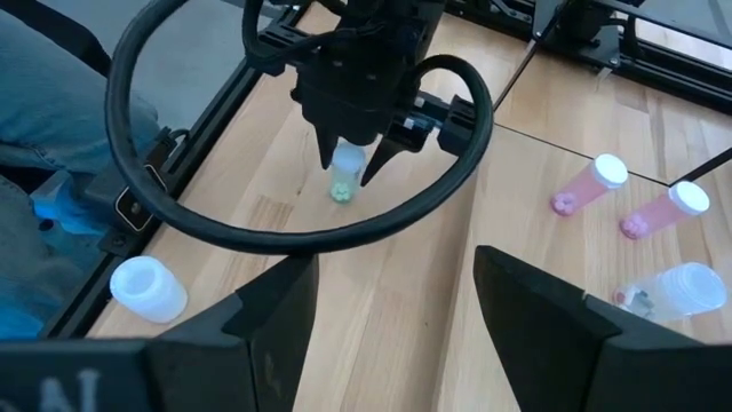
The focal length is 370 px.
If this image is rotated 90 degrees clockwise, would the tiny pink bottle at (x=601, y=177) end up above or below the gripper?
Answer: below
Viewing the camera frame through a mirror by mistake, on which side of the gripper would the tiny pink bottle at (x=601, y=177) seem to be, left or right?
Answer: left
